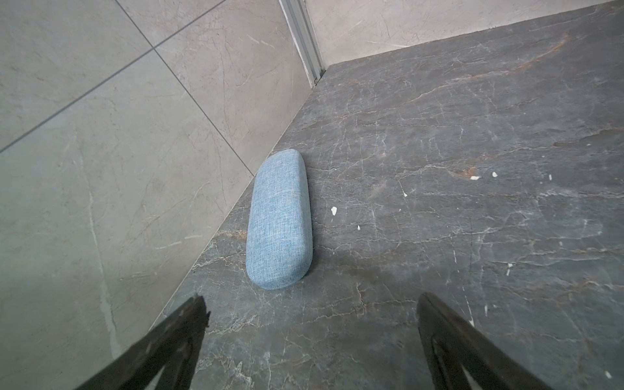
Q: You're trying to reach the light blue fabric case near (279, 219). Move left or right?
A: left
